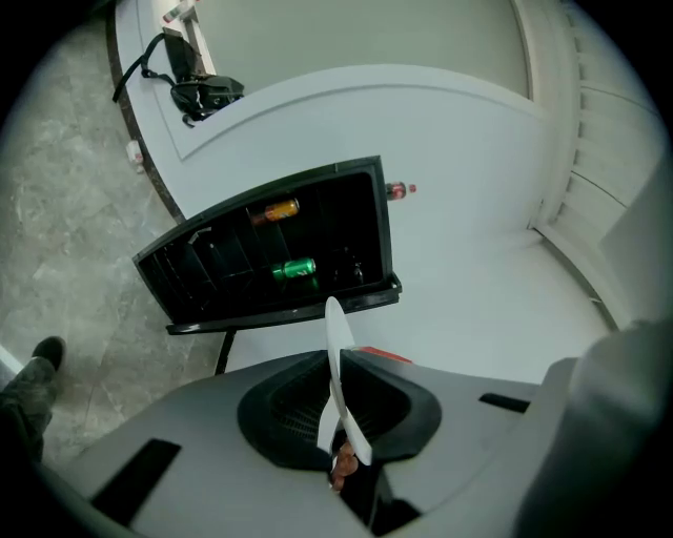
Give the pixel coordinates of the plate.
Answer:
[334, 363]

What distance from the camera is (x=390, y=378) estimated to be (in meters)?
0.06
